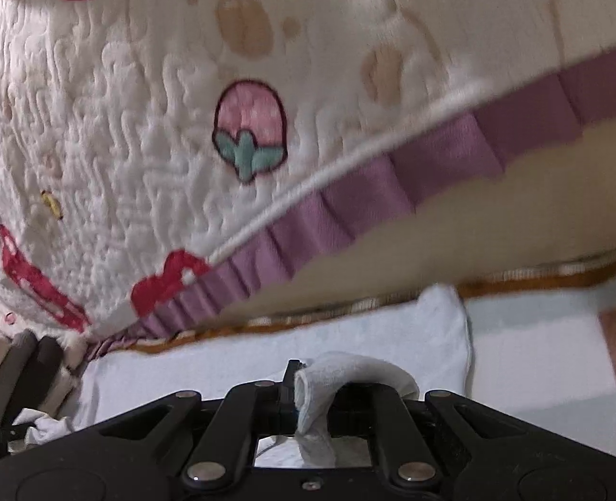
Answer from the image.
camera range to the purple frill at <363, 191> (mm): 234
the checked bedsheet at <602, 354> range from camera (mm): 171
distant one of point <134, 296>, point <305, 280>: point <134, 296>
